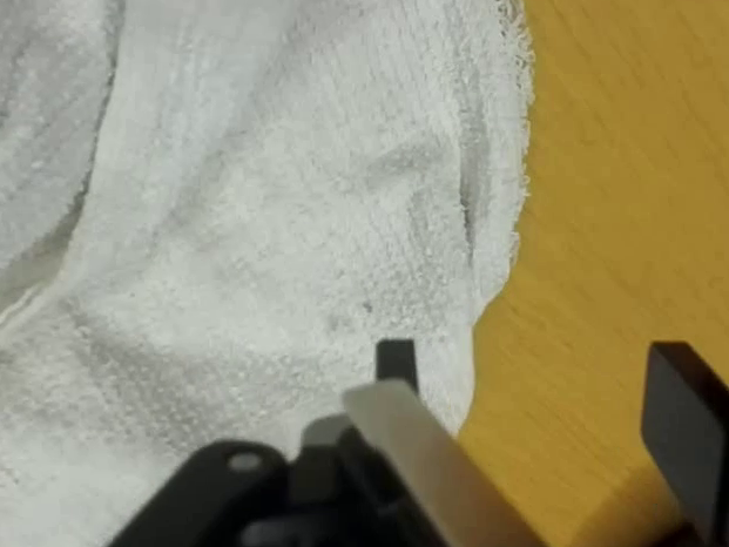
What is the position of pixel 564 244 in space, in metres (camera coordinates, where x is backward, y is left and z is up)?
(-0.320, -0.075, 0.011)

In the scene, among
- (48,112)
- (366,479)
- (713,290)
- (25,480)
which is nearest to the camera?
(366,479)

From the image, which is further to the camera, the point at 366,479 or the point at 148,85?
the point at 148,85

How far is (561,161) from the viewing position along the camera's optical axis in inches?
12.06

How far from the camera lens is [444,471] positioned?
10.8 centimetres

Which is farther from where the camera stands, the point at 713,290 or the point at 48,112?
the point at 713,290

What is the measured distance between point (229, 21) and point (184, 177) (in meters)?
0.047

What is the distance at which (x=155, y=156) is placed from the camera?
251 mm

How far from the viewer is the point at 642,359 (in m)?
0.357

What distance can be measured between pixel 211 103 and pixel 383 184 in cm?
6.2

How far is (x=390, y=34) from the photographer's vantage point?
26.5 centimetres

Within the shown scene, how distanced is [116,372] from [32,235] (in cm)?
5.0

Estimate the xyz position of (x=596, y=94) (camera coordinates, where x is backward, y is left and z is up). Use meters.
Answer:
(-0.302, -0.082, 0.063)

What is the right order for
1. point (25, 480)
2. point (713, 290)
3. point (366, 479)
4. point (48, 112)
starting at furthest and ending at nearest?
point (713, 290), point (25, 480), point (48, 112), point (366, 479)

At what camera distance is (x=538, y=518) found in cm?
36.8

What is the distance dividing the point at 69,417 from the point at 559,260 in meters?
0.180

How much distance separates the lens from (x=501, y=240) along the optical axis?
302 mm

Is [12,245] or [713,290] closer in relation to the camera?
[12,245]

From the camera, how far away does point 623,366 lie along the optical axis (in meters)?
0.355

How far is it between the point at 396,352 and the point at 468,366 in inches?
6.16

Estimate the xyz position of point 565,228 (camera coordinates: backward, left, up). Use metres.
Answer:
(-0.318, -0.074, 0.017)

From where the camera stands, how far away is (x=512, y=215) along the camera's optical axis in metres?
0.301

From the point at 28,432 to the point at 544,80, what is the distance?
0.658ft
